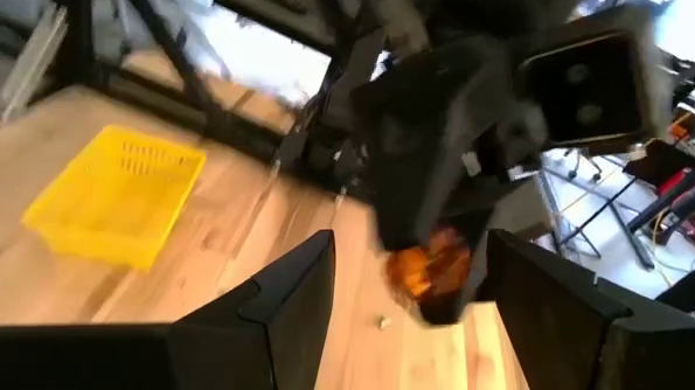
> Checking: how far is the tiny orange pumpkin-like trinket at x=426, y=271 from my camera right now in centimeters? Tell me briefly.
Maybe 10.7 cm.
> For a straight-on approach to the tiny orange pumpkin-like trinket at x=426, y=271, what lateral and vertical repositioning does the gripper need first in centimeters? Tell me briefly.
Roughly 0.2 cm right and 0.6 cm down.
